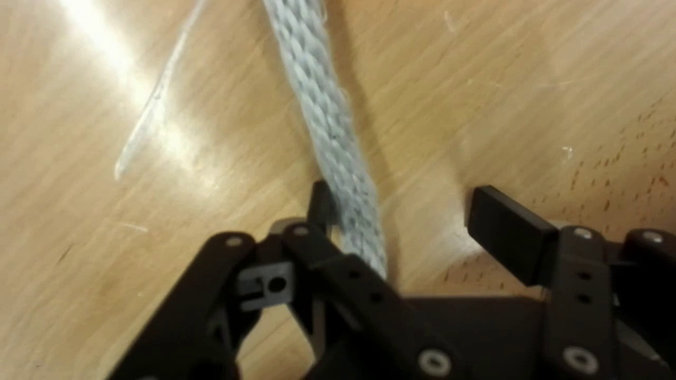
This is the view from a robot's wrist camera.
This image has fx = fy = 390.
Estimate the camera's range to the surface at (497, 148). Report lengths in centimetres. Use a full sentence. Looking through the camera, the surface at (497, 148) is about 14.5 centimetres away.
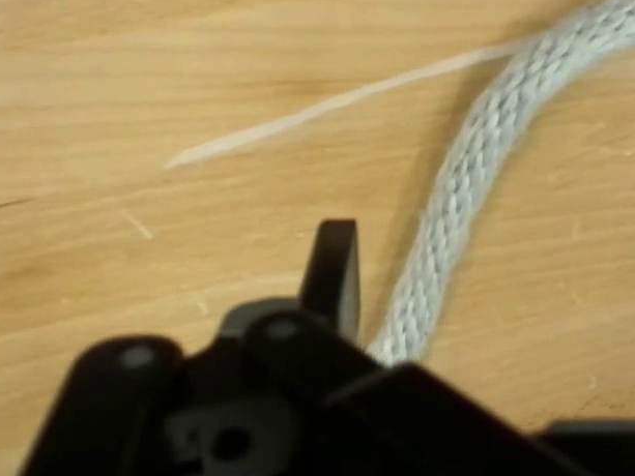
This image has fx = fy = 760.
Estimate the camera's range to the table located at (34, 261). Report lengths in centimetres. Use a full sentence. Looking through the camera, the table located at (34, 261) is about 25.9 centimetres away.
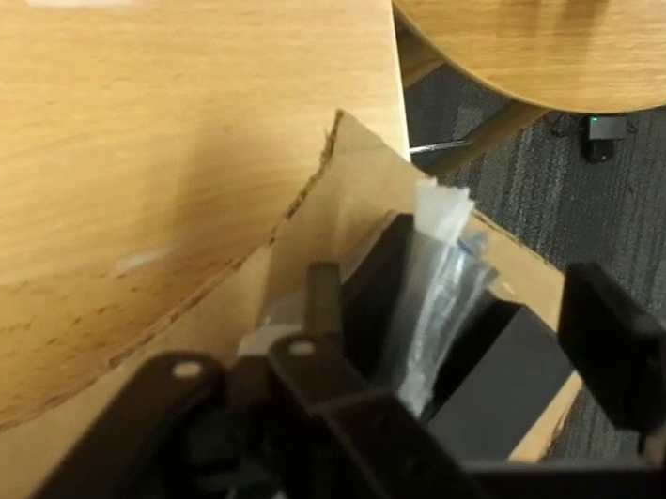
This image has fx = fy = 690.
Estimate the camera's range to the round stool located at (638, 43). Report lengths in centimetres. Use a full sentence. Looking through the camera, the round stool located at (638, 43) is about 43.0 centimetres away.
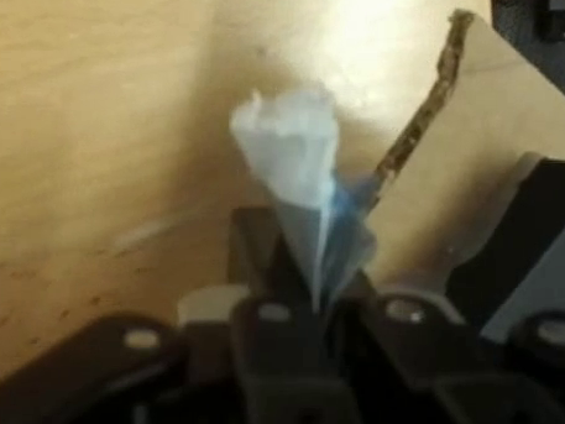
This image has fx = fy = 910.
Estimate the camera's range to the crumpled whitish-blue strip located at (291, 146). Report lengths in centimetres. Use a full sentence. Looking through the camera, the crumpled whitish-blue strip located at (291, 146) is about 14.7 centimetres away.
